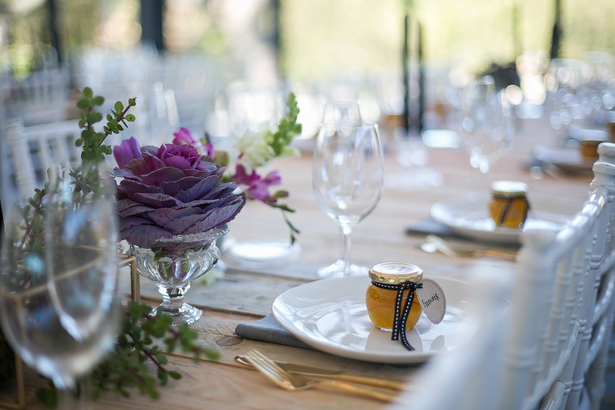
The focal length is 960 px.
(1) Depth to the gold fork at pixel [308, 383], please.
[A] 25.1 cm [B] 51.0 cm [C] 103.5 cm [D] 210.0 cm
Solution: [C] 103.5 cm
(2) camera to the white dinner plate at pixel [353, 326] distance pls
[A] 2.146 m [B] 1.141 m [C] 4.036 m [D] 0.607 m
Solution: [B] 1.141 m
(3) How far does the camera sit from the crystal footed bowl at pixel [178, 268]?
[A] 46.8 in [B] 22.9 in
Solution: [A] 46.8 in
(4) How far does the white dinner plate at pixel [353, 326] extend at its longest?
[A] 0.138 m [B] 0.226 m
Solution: [B] 0.226 m
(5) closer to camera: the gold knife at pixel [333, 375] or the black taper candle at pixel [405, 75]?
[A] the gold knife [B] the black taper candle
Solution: [A] the gold knife
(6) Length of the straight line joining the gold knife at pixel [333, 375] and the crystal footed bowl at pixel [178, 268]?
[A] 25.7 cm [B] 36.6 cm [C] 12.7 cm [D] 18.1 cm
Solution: [A] 25.7 cm
